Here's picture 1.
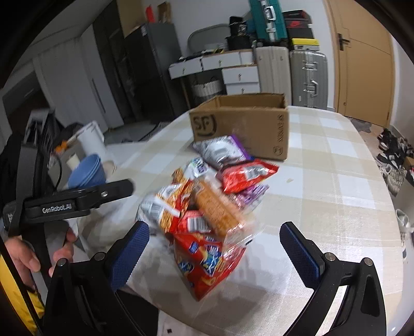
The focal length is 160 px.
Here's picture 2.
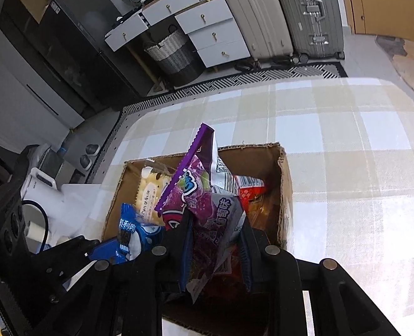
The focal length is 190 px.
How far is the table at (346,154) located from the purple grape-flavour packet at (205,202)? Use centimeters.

22.8

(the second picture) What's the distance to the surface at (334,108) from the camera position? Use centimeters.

26.2

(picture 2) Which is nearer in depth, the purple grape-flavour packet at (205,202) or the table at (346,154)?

purple grape-flavour packet

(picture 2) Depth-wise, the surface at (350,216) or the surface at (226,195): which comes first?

surface at (226,195)

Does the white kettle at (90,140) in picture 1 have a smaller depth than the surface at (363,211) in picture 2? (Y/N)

N

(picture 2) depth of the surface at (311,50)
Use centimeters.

98.1

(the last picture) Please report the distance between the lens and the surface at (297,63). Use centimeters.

110.5

